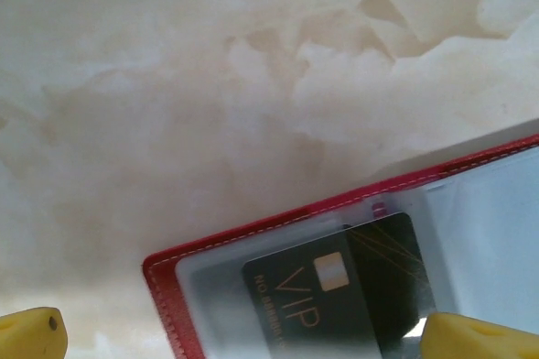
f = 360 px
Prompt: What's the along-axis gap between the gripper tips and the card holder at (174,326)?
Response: 2.5 centimeters.

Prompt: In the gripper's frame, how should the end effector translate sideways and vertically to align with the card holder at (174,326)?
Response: Left: 2.4 centimeters and down: 2.5 centimeters.

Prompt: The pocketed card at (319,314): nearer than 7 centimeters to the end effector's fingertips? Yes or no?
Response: Yes.

